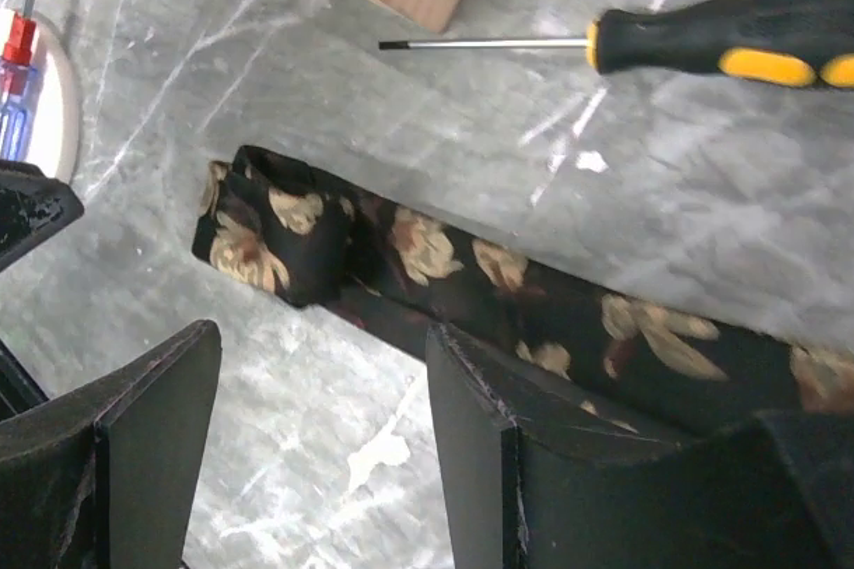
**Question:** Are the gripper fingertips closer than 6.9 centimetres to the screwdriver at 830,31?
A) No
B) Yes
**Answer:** A)

